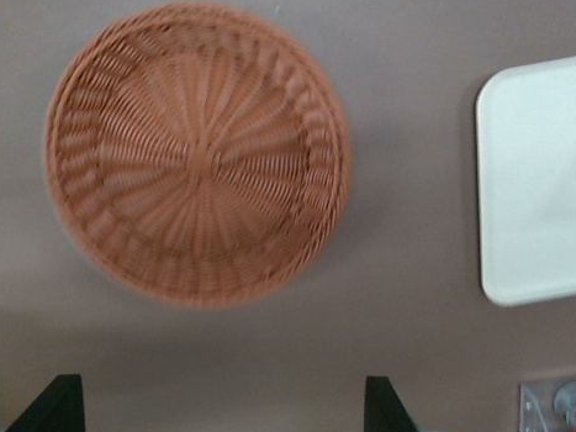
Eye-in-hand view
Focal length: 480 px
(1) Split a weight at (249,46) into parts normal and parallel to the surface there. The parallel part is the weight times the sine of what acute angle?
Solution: 62°.
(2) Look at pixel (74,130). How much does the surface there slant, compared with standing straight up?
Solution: 31°.
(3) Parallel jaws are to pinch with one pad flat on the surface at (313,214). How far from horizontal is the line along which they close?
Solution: 34°.
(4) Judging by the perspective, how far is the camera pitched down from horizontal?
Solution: 72°.
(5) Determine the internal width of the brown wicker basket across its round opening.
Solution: 273 millimeters.
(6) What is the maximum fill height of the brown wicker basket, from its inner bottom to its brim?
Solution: 46 millimeters.
